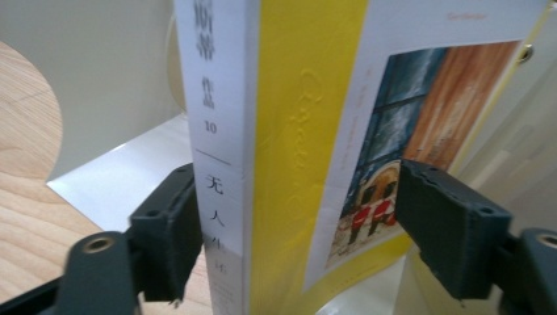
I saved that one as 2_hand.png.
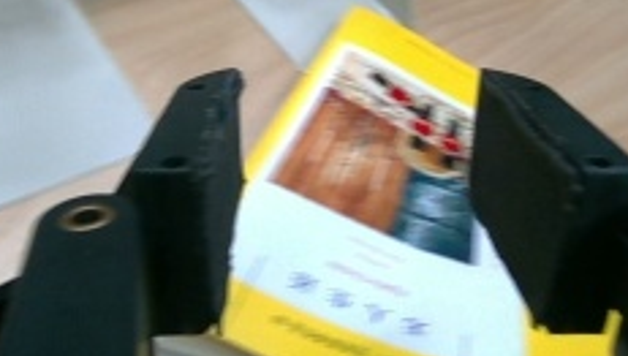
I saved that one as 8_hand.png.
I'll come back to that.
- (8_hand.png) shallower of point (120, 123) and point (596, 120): Point (120, 123).
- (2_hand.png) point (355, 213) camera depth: 5.0 inches.
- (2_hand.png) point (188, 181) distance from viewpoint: 3.1 inches.
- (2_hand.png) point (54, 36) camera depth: 6.8 inches.
